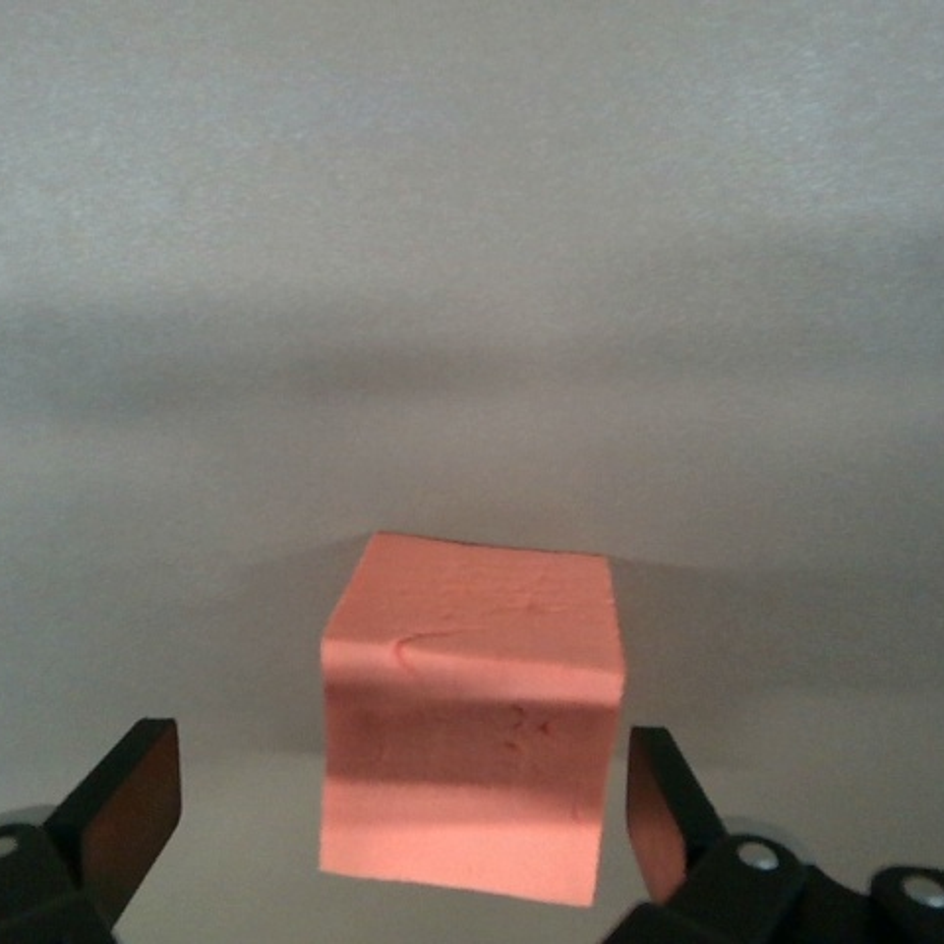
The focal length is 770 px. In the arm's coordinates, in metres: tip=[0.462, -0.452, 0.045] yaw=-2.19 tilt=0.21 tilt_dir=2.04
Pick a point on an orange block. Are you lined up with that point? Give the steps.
Orange block: at (472, 718)
Where the gripper would land: (404, 768)
Gap right in the picture ~ 0.016 m
Gap up in the picture ~ 0.017 m
Picture right, in the arm's axes = (cos(yaw), sin(yaw)) = (cos(-2.19), sin(-2.19)) = (-0.580, -0.814)
Picture up, in the arm's axes = (-sin(yaw), cos(yaw)) = (0.814, -0.580)
Move = gap right * picture right + gap up * picture up = 0.016 * (-0.580, -0.814) + 0.017 * (0.814, -0.580) = (0.005, -0.023) m
Target = tip + move = (0.462, -0.452) + (0.005, -0.023) = (0.467, -0.475) m
Distance to move = sqrt(0.005**2 + (-0.023)**2) = 0.024 m
Lined up (within 0.02 m)? 0.024 >= 0.02, so no
